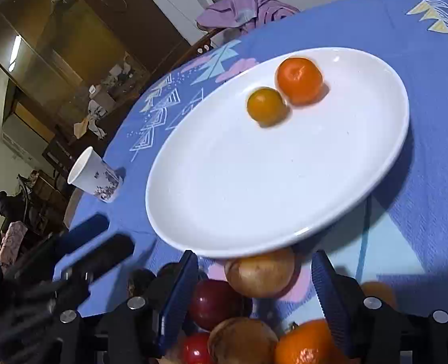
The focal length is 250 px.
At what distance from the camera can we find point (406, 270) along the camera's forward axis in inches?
4.42

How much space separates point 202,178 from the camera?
0.258 metres

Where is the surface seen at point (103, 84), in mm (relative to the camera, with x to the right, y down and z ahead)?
(-876, -688, 1507)

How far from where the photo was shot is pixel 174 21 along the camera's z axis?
1234mm

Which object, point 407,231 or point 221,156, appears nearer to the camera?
point 407,231

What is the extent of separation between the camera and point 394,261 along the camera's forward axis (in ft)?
0.396

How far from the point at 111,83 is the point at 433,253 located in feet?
6.198

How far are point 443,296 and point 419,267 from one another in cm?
2.6

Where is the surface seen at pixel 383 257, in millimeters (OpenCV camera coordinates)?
(100, 47, 127)

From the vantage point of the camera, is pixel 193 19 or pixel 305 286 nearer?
pixel 305 286

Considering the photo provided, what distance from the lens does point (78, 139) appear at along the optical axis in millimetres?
1500

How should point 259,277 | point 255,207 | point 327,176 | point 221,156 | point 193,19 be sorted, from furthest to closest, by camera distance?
1. point 193,19
2. point 221,156
3. point 255,207
4. point 327,176
5. point 259,277

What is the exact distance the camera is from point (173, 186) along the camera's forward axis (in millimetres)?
257

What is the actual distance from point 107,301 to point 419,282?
325mm

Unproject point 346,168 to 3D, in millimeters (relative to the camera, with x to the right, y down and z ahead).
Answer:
(88, -10, 163)

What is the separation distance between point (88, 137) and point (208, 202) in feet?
5.055

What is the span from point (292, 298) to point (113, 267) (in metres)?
0.121

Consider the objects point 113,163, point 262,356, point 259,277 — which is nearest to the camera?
point 262,356

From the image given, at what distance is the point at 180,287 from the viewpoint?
0.295 ft

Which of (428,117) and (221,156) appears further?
(221,156)

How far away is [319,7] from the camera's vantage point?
36.9 centimetres

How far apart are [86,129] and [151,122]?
1204 mm

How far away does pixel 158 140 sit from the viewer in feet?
1.353
